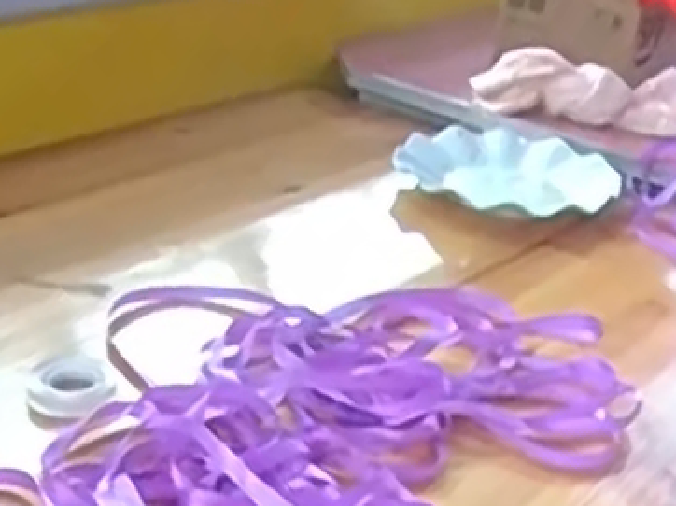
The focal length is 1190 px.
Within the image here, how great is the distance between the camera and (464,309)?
2.532ft

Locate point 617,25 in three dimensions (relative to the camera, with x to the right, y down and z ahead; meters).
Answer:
(0.272, -0.222, 1.142)

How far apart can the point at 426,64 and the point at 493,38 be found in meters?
0.07

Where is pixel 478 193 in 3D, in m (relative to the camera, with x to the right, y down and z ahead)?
(0.112, -0.048, 0.939)

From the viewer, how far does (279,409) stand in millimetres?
654

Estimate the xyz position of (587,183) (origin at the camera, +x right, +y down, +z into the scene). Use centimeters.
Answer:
(21.1, -5.8, 99.6)

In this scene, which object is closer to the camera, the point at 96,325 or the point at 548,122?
the point at 96,325

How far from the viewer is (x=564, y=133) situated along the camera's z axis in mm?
1062

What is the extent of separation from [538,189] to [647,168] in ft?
0.32

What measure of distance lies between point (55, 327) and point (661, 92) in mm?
637

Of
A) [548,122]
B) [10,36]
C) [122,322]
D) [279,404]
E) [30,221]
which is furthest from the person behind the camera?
[548,122]

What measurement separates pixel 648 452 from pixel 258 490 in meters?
0.23

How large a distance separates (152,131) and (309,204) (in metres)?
0.22

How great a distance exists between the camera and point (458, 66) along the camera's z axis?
4.006ft

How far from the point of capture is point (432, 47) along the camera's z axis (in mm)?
1232

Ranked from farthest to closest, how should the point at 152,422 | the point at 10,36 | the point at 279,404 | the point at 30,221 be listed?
the point at 10,36
the point at 30,221
the point at 279,404
the point at 152,422

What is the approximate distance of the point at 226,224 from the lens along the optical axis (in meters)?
0.87

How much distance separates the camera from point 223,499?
1.806ft

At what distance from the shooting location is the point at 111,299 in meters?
0.74

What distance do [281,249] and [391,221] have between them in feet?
0.38

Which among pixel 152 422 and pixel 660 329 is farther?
pixel 660 329

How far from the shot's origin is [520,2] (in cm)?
118.7

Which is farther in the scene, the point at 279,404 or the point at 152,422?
the point at 279,404
